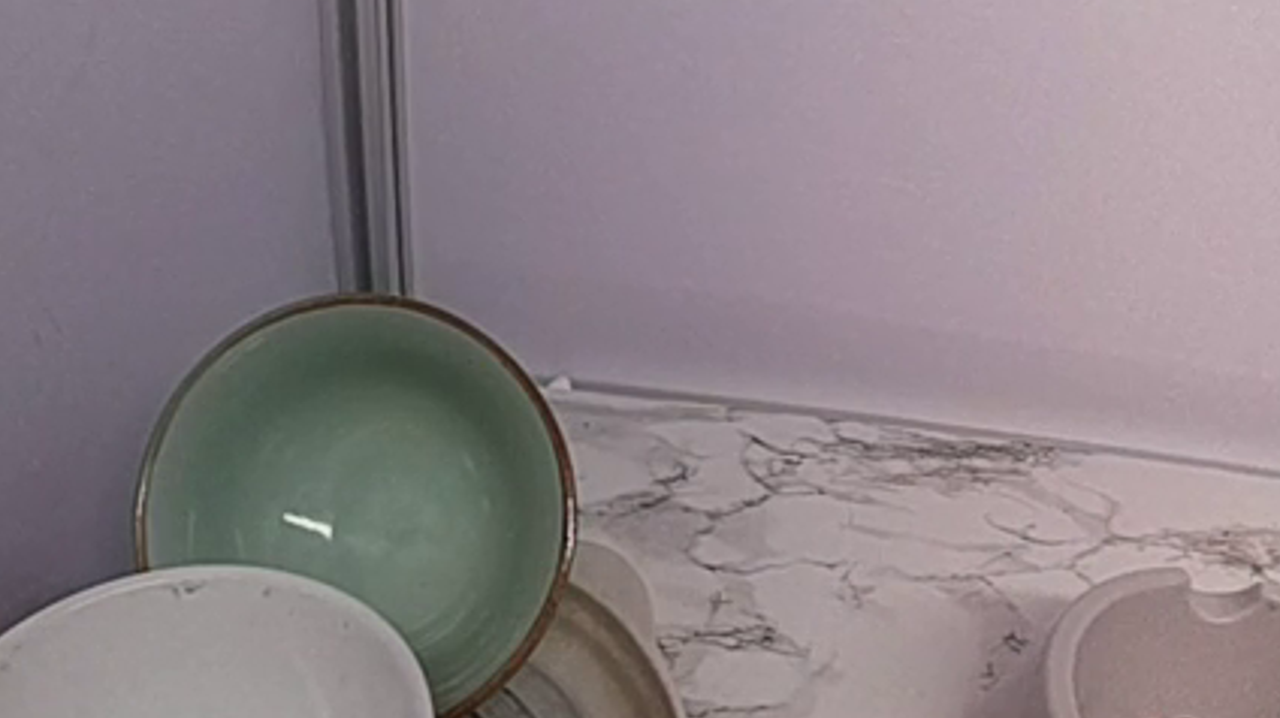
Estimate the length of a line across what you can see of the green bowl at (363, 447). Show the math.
Real span ≈ 11.7 cm
Edges: (183, 383), (566, 577)
Span in pixels = √((566 - 183)² + (577 - 383)²) = 429 px
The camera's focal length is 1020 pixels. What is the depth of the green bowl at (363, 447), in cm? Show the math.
Depth = focal length · real span / span in pixels = 1020 · 11.7 / 429 = 27.8 cm
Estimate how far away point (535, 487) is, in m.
0.27
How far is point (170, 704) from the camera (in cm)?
23.7
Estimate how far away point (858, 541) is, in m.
0.37
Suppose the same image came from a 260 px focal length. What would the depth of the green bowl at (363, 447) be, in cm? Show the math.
Depth = focal length · real span / span in pixels = 260 · 11.7 / 429 = 7.1 cm
